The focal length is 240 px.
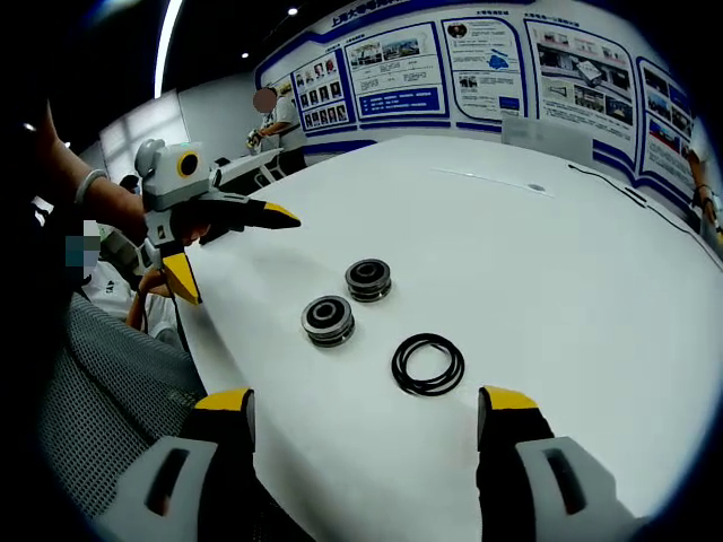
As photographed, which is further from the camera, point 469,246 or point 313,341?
point 469,246

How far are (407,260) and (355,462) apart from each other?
0.198m

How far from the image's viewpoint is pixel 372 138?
8.248 feet

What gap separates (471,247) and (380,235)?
0.115m

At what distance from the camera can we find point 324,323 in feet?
0.581

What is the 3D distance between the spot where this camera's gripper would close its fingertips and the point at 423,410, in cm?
3.9

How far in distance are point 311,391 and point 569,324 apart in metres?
0.221

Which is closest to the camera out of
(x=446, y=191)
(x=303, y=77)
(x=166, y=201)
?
(x=166, y=201)

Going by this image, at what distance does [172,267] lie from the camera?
14.5cm

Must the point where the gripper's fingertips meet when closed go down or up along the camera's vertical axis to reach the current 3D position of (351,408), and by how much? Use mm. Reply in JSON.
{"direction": "down", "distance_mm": 23}

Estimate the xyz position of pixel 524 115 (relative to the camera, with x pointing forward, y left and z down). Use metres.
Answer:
(1.297, -1.313, -1.352)

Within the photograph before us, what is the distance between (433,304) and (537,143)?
0.993 metres

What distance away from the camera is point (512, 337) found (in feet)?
0.519

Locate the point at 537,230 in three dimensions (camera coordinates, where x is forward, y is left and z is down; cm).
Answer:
(26.3, -23.6, -6.6)

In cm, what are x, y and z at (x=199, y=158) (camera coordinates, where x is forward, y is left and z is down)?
(18.0, 17.3, -12.5)

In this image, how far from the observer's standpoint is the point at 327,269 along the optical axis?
26.3 centimetres

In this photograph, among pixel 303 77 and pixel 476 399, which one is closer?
pixel 476 399

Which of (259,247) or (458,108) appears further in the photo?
(458,108)

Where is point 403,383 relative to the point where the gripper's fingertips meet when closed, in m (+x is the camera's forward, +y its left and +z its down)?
(0.021, -0.021, 0.007)

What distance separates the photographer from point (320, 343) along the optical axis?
181 mm

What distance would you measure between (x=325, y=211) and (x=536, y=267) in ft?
1.072

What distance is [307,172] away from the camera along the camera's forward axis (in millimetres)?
685

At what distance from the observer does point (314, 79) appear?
236.0 cm

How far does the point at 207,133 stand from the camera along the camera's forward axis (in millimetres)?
2925

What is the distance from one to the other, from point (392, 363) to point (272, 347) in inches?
4.05

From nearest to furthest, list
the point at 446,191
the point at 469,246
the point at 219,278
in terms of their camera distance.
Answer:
the point at 469,246
the point at 219,278
the point at 446,191

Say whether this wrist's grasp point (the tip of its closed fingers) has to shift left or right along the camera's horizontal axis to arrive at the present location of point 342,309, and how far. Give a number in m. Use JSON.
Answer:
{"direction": "left", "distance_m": 0.022}
